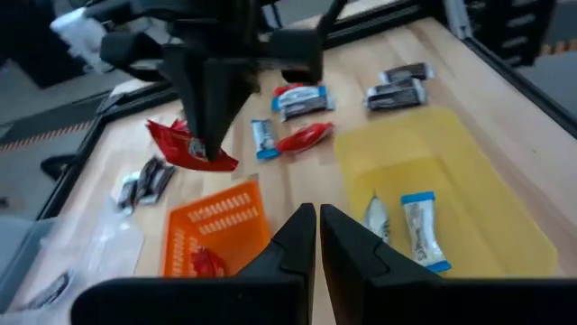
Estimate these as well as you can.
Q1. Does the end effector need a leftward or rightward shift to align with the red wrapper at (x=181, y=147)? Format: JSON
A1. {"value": "left"}

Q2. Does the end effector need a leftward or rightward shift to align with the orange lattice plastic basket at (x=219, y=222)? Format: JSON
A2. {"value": "left"}

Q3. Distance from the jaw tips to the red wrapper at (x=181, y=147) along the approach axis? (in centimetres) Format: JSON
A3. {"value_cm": 11.6}

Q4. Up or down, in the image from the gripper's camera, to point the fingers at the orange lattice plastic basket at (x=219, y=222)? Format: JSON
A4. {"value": "down"}

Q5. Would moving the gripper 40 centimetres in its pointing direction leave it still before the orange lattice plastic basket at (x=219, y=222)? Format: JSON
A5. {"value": false}

